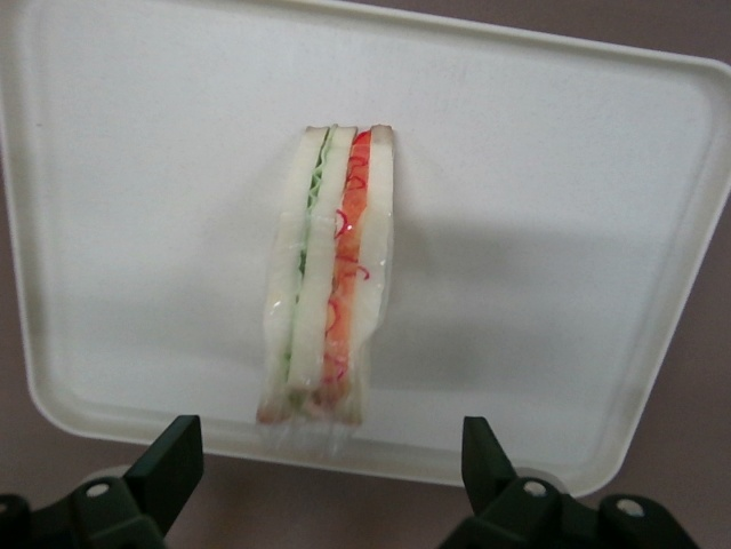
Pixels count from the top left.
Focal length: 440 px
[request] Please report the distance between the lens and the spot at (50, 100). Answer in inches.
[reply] 9.1 inches
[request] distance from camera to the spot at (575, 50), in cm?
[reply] 21.9 centimetres
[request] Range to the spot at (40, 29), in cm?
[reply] 22.2 centimetres
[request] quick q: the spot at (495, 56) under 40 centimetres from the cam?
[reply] yes
